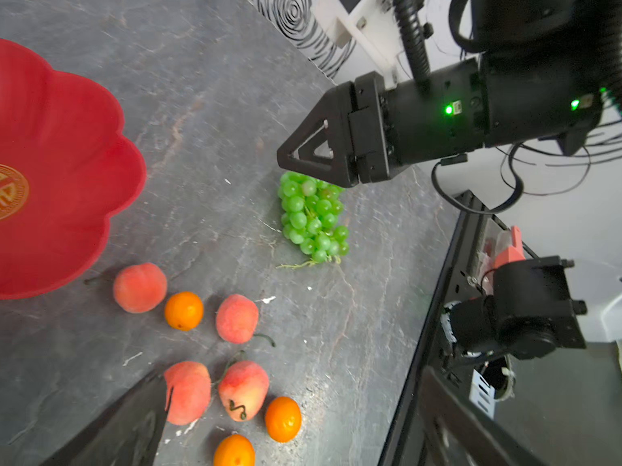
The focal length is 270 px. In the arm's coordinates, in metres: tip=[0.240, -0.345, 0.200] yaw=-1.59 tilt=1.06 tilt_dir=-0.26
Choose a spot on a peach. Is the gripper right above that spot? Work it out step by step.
Peach: at (187, 377)
Where the gripper would land: (210, 391)
Error right in the picture ~ -0.024 m
Error up in the picture ~ 0.008 m
Picture right, in the arm's axes = (cos(yaw), sin(yaw)) = (cos(-1.59), sin(-1.59)) = (-0.019, -1.000)
Picture up, in the arm's axes = (-sin(yaw), cos(yaw)) = (1.000, -0.019)
Move = error right * picture right + error up * picture up = -0.024 * (-0.019, -1.000) + 0.008 * (1.000, -0.019) = (0.008, 0.024) m
Target = tip + move = (0.240, -0.345) + (0.008, 0.024) = (0.248, -0.321) m
Length of the move = sqrt(0.008**2 + 0.024**2) = 0.025 m
Lined up (within 0.02 m)? 0.025 >= 0.02, so no
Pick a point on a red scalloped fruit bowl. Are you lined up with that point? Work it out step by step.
Red scalloped fruit bowl: at (25, 166)
Where the gripper would land: (210, 391)
Error right in the picture ~ -0.203 m
Error up in the picture ~ 0.175 m
Picture right, in the arm's axes = (cos(yaw), sin(yaw)) = (cos(-1.59), sin(-1.59)) = (-0.019, -1.000)
Picture up, in the arm's axes = (-sin(yaw), cos(yaw)) = (1.000, -0.019)
Move = error right * picture right + error up * picture up = -0.203 * (-0.019, -1.000) + 0.175 * (1.000, -0.019) = (0.179, 0.200) m
Target = tip + move = (0.240, -0.345) + (0.179, 0.200) = (0.419, -0.145) m
Length of the move = sqrt(0.179**2 + 0.200**2) = 0.268 m
Lined up (within 0.02 m)? 0.268 >= 0.02, so no
